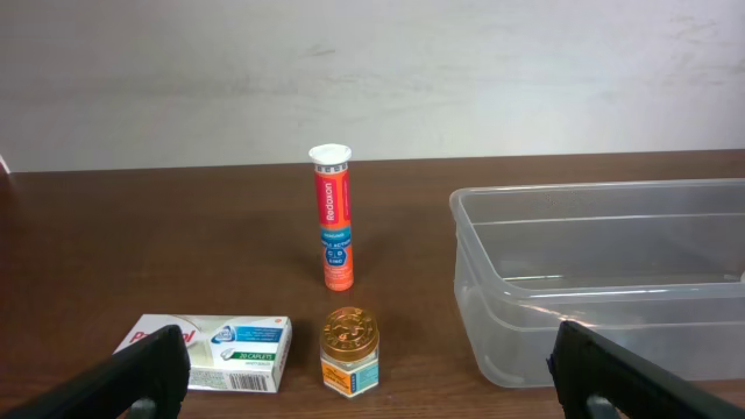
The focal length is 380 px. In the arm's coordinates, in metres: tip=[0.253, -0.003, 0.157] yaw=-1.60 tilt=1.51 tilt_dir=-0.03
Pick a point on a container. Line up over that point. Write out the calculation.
Container: pixel (614, 256)
Where the gripper would land: below the picture
Error right in the picture ≈ 0.226 m
Error up in the picture ≈ 0.220 m
Picture right, in the arm's axes = (cos(yaw), sin(yaw)) = (cos(-1.60), sin(-1.60)) = (-0.029, -1.000)
Picture up, in the arm's axes = (-sin(yaw), cos(yaw)) = (1.000, -0.029)
Move = error right * picture right + error up * picture up = 0.226 * (-0.029, -1.000) + 0.220 * (1.000, -0.029) = (0.213, -0.232) m
Goal = tip + move = (0.253, -0.003) + (0.213, -0.232) = (0.466, -0.235) m
Length of the move = sqrt(0.213^2 + (-0.232)^2) = 0.315 m
Lined up already (within 0.02 m)? 0.315 >= 0.02, so no
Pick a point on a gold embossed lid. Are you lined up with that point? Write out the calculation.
Gold embossed lid: pixel (350, 338)
Where the gripper would land: below the picture
Error right in the picture ≈ -0.015 m
Error up in the picture ≈ 0.106 m
Picture right, in the arm's axes = (cos(yaw), sin(yaw)) = (cos(-1.60), sin(-1.60)) = (-0.029, -1.000)
Picture up, in the arm's axes = (-sin(yaw), cos(yaw)) = (1.000, -0.029)
Move = error right * picture right + error up * picture up = -0.015 * (-0.029, -1.000) + 0.106 * (1.000, -0.029) = (0.106, 0.012) m
Goal = tip + move = (0.253, -0.003) + (0.106, 0.012) = (0.359, 0.009) m
Length of the move = sqrt(0.106^2 + 0.012^2) = 0.107 m
Lined up (within 0.02 m)? 0.107 >= 0.02, so no
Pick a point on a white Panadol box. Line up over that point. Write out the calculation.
White Panadol box: pixel (236, 345)
Where the gripper would land: below the picture
Error right in the picture ≈ -0.097 m
Error up in the picture ≈ 0.118 m
Picture right, in the arm's axes = (cos(yaw), sin(yaw)) = (cos(-1.60), sin(-1.60)) = (-0.029, -1.000)
Picture up, in the arm's axes = (-sin(yaw), cos(yaw)) = (1.000, -0.029)
Move = error right * picture right + error up * picture up = -0.097 * (-0.029, -1.000) + 0.118 * (1.000, -0.029) = (0.121, 0.094) m
Goal = tip + move = (0.253, -0.003) + (0.121, 0.094) = (0.374, 0.091) m
Length of the move = sqrt(0.121^2 + 0.094^2) = 0.153 m
Lined up already (within 0.02 m)? 0.153 >= 0.02, so no
